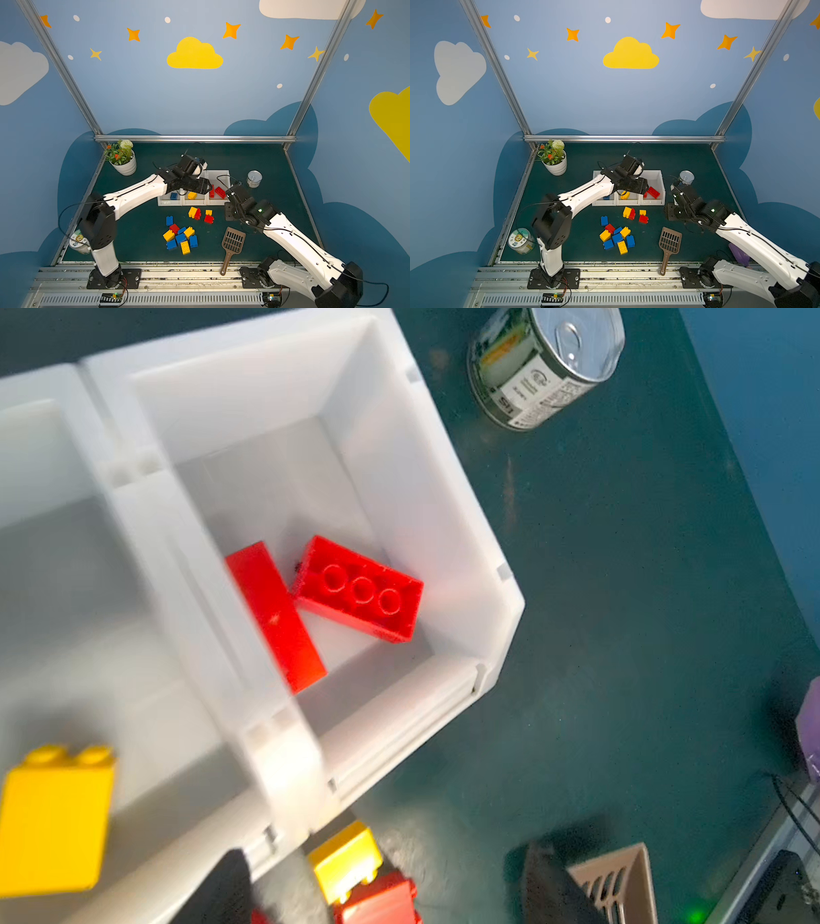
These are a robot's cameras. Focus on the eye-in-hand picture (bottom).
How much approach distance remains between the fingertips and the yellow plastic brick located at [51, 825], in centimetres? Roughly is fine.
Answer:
Around 5 cm forward.
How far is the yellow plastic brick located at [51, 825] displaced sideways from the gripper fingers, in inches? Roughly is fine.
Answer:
Around 5 in left.
